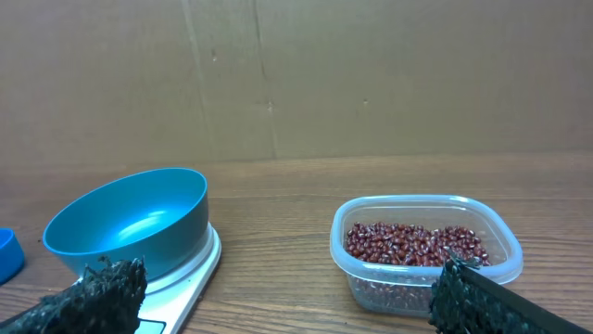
### What planar move lines the claw up with the scale at <173, 291>, no forward motion? Give it in cm. Roughly is fine.
13 left and 18 down

### Q: how far are the fingertips from the blue bowl at <139, 218>? Give it in cm. Roughly is fine. Just the number.
37

### Would a 8.6 centimeters advance of the TCP along its approach vector fall short of the scale at <173, 291>? Answer yes or no.
yes

